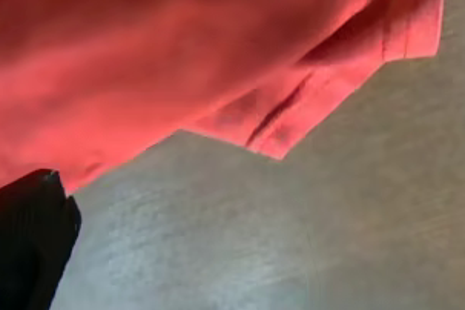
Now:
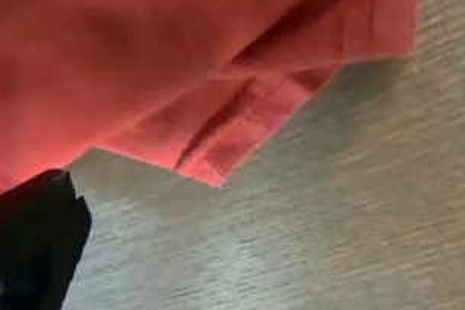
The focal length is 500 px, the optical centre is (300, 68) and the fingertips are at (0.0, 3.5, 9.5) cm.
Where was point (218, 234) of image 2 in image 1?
[274, 201]
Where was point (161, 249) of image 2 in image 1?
[224, 216]
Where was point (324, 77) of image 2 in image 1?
[367, 73]
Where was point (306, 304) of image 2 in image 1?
[342, 263]
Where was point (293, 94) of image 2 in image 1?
[343, 86]
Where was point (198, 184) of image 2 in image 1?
[264, 158]
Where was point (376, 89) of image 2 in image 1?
[404, 84]
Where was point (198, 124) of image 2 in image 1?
[268, 109]
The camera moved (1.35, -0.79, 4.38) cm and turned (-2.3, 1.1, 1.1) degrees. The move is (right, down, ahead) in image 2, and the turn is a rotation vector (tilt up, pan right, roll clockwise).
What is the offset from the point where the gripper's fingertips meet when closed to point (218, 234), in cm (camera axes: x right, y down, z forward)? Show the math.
Match in image 1: (274, 201)
Lens distortion: small
Without the rotation = (274, 201) rotated by (2.3, -1.1, -1.1) degrees = (267, 180)
Parallax in y = 180 − 234 = -54 px
Pixels from centre = 180 − 68 = 112 px
Depth = (focal length × move down − pixels from centre × move ahead) ÷ parallax = (500 × (-0.79) − 112 × 4.38) ÷ (-54) = (-395 − 490.56) ÷ (-54) = -885.56 ÷ (-54) = 16.4 cm
Right of the camera = (x − centre x) × depth ÷ focal length = (218 − 300) × 16.4 ÷ 500 = -2.7 cm
Down from the camera = (y − centre y) × depth ÷ focal length = (234 − 68) × 16.4 ÷ 500 = 5.4 cm
From the fingertips = (right, down, depth) − fingertips = (-2.7, 5.4, 16.4) − (0.0, 3.5, 9.5) = (-2.7, 1.9, 6.9) cm
If I closed now, would that point be between the fingertips? no
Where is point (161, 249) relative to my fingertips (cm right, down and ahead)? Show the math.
Match in image 1: (224, 216)
Lens distortion: small
Without the rotation = (224, 216) rotated by (2.3, -1.1, -1.1) degrees = (218, 196)
Parallax in x = 218 − 161 = 57 px
Pixels from centre = 218 − 300 = -82 px
Depth = (focal length × move right − pixels from centre × move ahead) ÷ parallax = (500 × 1.35 − (-82) × 4.38) ÷ 57 = (675 − (-359.16)) ÷ 57 = 1034.16 ÷ 57 = 18.1 cm
Right of the camera = (x − centre x) × depth ÷ focal length = (161 − 300) × 18.1 ÷ 500 = -5.0 cm
Down from the camera = (y − centre y) × depth ÷ focal length = (249 − 68) × 18.1 ÷ 500 = 6.6 cm
From the fingertips = (right, down, depth) − fingertips = (-5.0, 6.6, 18.1) − (0.0, 3.5, 9.5) = (-5.0, 3.1, 8.6) cm
If I closed now, would that point be between the fingertips? no
